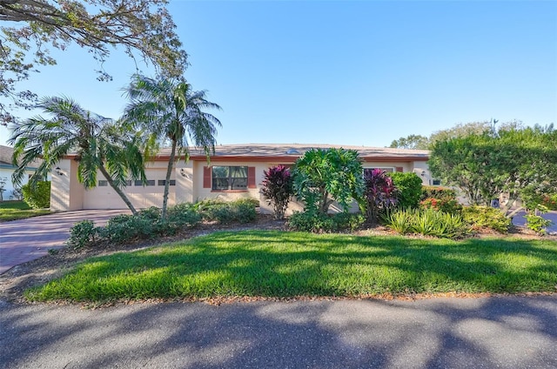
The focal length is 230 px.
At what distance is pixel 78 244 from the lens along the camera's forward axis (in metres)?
5.27

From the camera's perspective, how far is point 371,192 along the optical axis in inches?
285

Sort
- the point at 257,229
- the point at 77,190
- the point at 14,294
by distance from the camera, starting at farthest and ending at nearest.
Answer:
1. the point at 77,190
2. the point at 257,229
3. the point at 14,294

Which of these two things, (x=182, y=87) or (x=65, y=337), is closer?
(x=65, y=337)

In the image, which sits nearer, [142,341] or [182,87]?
[142,341]

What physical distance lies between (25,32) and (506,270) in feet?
41.9

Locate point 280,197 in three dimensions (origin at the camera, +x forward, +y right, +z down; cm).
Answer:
(838, 8, 49)

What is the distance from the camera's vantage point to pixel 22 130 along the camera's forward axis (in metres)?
5.78

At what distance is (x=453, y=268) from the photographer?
3689mm

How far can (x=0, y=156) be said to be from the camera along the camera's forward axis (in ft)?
63.2

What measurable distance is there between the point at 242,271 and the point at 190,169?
994 centimetres

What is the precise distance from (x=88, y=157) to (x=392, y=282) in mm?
7371

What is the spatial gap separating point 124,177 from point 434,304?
293 inches

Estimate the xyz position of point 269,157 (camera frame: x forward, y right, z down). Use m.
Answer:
(11.94, -0.47, -1.36)

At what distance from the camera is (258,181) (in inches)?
490

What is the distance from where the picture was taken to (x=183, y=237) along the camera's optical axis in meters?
6.29

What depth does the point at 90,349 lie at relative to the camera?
6.88 ft

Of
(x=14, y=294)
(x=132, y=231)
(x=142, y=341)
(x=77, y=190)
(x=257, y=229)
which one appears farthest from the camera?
(x=77, y=190)

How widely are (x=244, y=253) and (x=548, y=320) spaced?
158 inches

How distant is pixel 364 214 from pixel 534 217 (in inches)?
171

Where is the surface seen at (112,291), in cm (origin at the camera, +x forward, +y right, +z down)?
(302, -215, 140)

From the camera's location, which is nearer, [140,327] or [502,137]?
[140,327]

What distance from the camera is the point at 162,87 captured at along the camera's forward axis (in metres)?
7.05
